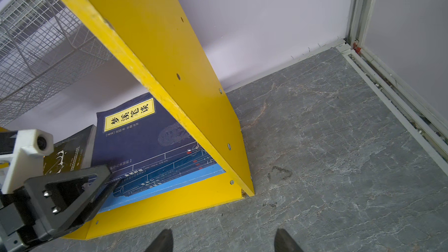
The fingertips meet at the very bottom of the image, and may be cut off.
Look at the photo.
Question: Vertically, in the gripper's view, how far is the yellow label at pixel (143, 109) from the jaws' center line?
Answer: 9 mm up

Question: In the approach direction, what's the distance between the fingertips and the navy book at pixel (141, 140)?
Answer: 172 mm

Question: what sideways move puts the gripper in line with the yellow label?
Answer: 131 mm left

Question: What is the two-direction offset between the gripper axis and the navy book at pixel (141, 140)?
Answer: 122 mm left / 24 mm down

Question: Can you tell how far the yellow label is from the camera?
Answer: 284 mm

